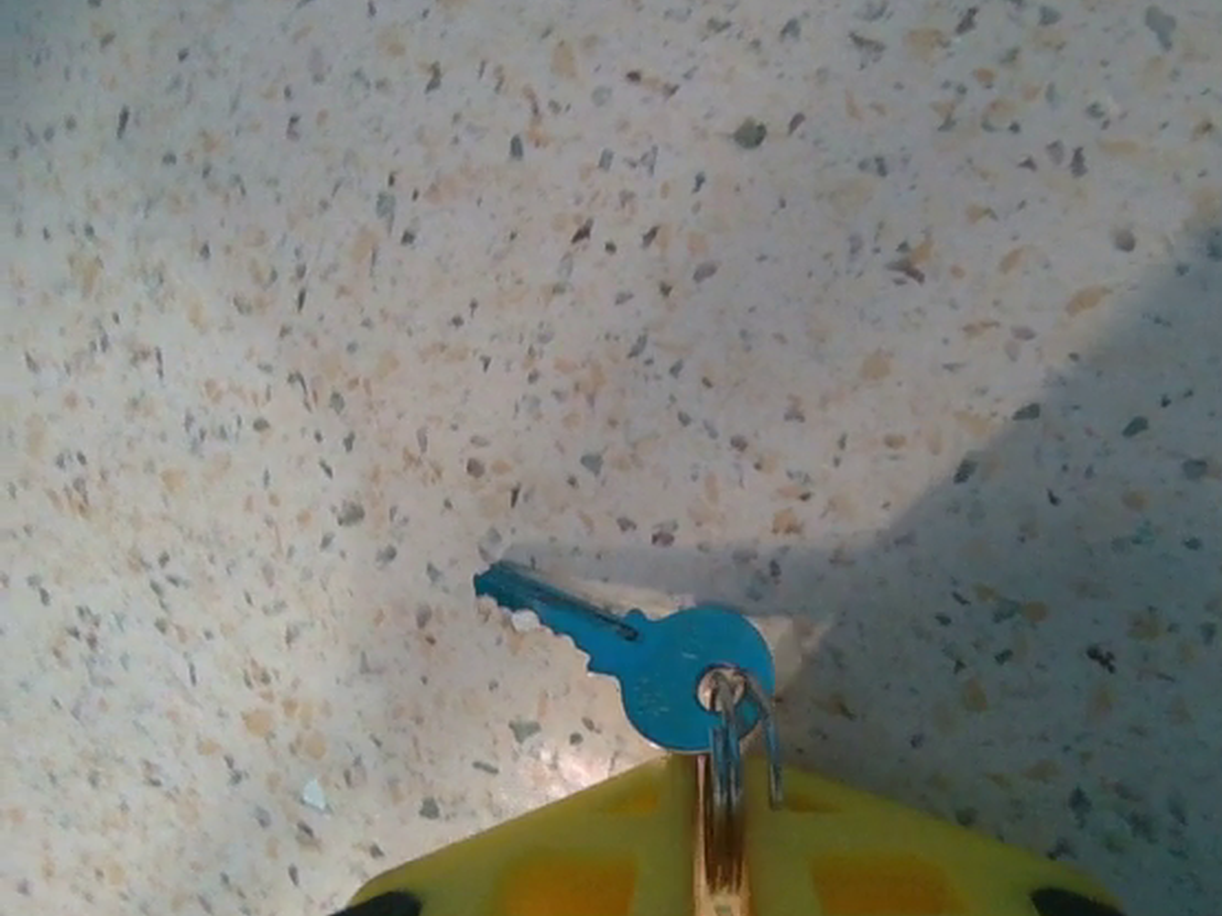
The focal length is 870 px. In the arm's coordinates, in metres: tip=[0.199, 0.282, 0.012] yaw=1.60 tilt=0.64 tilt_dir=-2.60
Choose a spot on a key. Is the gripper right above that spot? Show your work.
Key: at (639, 661)
Spot straight below the gripper: (728, 796)
Offset right in the image ≈ -0.008 m
Offset up in the image ≈ 0.015 m
Image right, in the arm's axes = (cos(yaw), sin(yaw)) = (cos(1.60), sin(1.60)) = (-0.029, 1.000)
Image up, in the arm's axes = (-sin(yaw), cos(yaw)) = (-1.000, -0.029)
Move = offset right × image right + offset up × image up = -0.008 × (-0.029, 1.000) + 0.015 × (-1.000, -0.029) = (-0.015, -0.008) m
Goal = tip + move = (0.199, 0.282) + (-0.015, -0.008) = (0.184, 0.274) m
Distance to move = √((-0.015)² + (-0.008)²) = 0.017 m
Lined up (within 0.02 m)? 0.017 < 0.02, so yes
